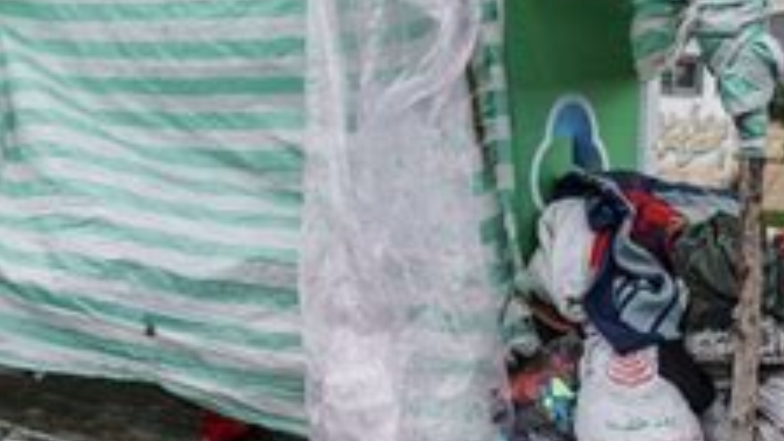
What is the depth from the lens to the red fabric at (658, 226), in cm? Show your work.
Edge pixels: (625, 187), (671, 269)
Real size across the line of sight ~ 33.9 cm
Size in the image = sqrt((671 - 625)**2 + (269 - 187)**2) = 94 px
Focal length ~ 1610 px
Distance from the camera = focal length * real size / size in the image = 1610 * 33.9 / 94 = 580.6 cm
